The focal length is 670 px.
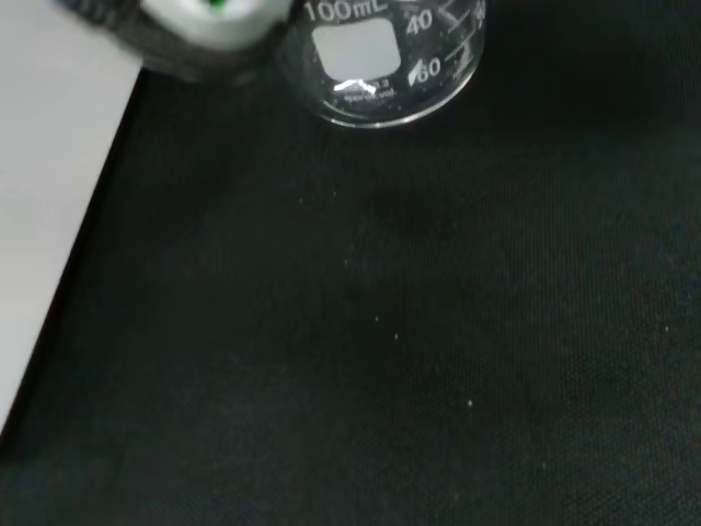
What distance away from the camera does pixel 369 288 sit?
0.134 metres

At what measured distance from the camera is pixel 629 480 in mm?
106

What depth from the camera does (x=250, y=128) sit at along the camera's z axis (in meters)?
0.165

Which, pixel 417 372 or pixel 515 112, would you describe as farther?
pixel 515 112

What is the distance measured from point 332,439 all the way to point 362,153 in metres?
0.066

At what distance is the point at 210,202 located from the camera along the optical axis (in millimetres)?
156

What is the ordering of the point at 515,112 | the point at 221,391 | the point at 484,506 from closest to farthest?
the point at 484,506 → the point at 221,391 → the point at 515,112

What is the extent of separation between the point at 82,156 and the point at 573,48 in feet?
0.375

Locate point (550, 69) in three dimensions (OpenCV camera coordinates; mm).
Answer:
(45, -44, 154)

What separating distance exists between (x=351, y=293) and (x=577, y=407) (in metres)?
0.047

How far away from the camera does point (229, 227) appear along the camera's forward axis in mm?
151

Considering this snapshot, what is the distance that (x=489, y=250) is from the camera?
0.133 metres

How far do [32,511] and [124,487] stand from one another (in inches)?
0.72

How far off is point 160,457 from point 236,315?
1.21 inches

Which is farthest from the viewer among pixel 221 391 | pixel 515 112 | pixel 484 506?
pixel 515 112

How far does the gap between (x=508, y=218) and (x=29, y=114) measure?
0.099 metres

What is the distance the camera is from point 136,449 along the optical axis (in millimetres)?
127

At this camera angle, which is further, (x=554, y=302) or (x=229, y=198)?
(x=229, y=198)

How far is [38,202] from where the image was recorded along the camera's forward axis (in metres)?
0.137

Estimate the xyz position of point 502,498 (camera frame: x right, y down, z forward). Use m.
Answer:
(0.024, 0.038, 0.108)

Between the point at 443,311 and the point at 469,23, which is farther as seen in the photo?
the point at 469,23

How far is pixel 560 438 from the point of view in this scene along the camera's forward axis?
0.111 m

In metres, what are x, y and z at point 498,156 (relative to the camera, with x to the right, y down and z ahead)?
(0.031, -0.023, 0.145)
